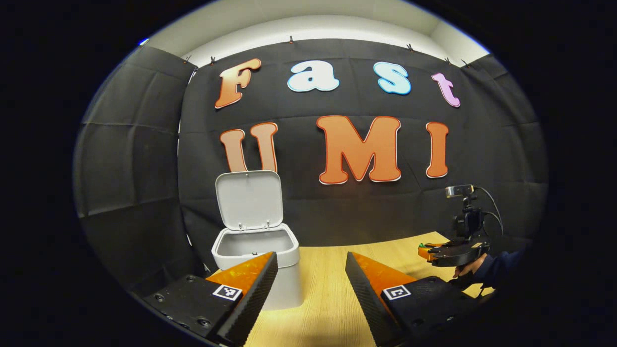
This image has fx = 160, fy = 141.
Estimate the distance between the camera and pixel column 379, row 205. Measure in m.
0.691 metres
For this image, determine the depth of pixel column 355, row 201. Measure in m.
0.703 metres
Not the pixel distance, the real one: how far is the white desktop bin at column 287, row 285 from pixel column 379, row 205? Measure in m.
0.565 metres
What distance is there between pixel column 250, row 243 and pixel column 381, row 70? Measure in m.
1.070 metres
